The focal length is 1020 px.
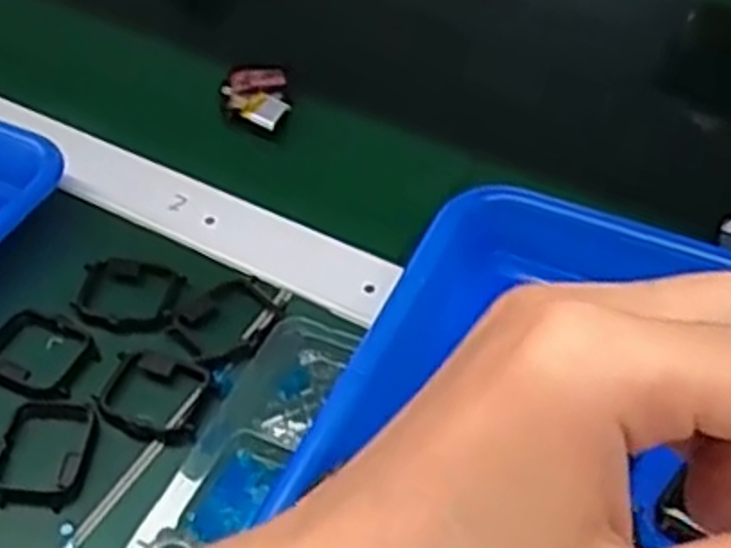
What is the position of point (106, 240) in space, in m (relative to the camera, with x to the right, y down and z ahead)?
(-0.125, -0.016, 0.488)

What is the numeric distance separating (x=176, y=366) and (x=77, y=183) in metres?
0.118

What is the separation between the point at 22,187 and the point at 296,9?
1068 mm

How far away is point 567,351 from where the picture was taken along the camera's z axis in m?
0.166

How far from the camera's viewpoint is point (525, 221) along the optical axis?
17.64 inches

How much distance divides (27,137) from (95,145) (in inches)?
1.30

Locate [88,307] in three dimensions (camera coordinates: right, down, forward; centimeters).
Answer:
(-12.6, 1.5, 46.2)

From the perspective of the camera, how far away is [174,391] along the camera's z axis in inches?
16.93

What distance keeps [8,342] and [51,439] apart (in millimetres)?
56

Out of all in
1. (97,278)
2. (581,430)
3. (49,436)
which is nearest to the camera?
(581,430)

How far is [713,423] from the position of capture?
167mm

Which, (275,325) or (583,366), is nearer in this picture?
(583,366)

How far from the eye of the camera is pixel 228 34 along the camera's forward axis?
1.390 metres

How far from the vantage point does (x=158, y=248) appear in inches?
19.59

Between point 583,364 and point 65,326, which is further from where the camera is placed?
point 65,326

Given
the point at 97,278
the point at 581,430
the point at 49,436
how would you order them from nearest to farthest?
the point at 581,430 → the point at 49,436 → the point at 97,278

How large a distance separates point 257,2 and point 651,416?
1.362 meters

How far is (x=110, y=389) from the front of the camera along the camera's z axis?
425mm

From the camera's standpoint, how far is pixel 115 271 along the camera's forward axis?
0.467 m

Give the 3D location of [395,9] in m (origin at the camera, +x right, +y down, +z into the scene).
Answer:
(0.032, -0.292, 1.133)

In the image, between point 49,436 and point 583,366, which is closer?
point 583,366

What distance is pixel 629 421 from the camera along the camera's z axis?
0.166 meters

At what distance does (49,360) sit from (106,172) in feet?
0.333
